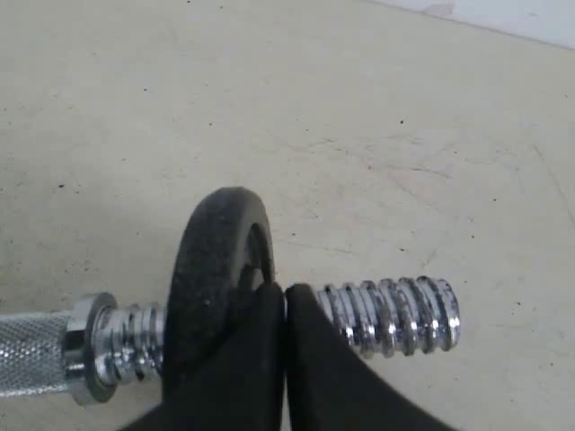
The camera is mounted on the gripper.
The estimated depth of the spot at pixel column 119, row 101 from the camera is 30.6 centimetres.
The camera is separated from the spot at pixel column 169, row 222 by 24.6 centimetres.
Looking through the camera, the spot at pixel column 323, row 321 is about 9.5 centimetres away.
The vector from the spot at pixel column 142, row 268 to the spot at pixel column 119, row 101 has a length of 13.4 centimetres.
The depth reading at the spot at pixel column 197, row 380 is 7.3 centimetres.
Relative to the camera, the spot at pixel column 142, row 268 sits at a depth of 23.0 centimetres.
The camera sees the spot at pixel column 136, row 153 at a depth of 27.7 centimetres.
